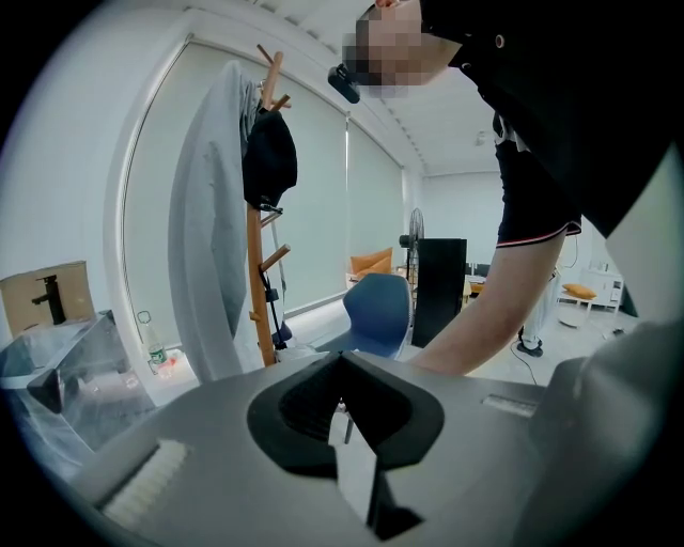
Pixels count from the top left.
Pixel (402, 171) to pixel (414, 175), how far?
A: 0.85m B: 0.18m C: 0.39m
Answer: C
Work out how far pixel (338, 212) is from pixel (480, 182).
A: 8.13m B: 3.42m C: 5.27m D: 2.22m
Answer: B
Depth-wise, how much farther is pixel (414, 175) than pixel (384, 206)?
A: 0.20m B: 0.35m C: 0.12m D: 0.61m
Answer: D
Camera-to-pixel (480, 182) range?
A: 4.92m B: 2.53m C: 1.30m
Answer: B
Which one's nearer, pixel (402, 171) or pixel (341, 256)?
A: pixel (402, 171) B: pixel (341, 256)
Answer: B
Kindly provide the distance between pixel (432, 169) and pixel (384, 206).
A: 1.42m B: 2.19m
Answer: B
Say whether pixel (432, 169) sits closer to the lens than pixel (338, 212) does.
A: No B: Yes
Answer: A
